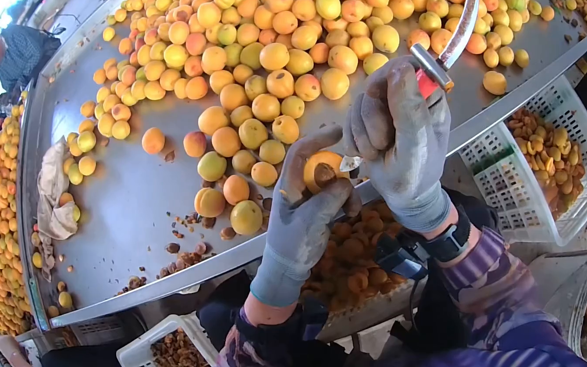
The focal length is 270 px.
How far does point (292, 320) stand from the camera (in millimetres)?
282

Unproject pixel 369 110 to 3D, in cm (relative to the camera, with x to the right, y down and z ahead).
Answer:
(5.4, -5.2, 18.2)

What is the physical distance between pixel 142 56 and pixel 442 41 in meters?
0.603

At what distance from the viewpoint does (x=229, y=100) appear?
41.9 centimetres

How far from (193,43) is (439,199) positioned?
19.24 inches

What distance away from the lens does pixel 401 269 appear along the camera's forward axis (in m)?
0.248

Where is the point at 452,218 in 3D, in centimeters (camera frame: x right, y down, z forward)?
(14.1, 3.5, 21.0)

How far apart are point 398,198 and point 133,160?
0.516 m

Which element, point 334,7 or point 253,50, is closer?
point 334,7

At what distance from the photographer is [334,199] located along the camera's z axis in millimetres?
236

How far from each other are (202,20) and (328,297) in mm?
658

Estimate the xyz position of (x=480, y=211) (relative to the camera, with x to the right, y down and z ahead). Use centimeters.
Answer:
(24.2, 4.2, 28.7)

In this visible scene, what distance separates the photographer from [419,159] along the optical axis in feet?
0.533

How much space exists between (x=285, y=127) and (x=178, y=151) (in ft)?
0.737

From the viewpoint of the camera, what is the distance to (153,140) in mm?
446

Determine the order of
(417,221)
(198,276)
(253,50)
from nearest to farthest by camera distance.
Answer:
(417,221)
(198,276)
(253,50)

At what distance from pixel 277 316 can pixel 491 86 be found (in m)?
0.450

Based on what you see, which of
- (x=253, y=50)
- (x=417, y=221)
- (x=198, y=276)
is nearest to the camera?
(x=417, y=221)

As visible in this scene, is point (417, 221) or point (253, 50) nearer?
point (417, 221)

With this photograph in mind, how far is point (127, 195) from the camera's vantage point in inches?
18.72

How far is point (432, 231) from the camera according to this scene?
211 millimetres

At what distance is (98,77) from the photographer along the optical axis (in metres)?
0.568
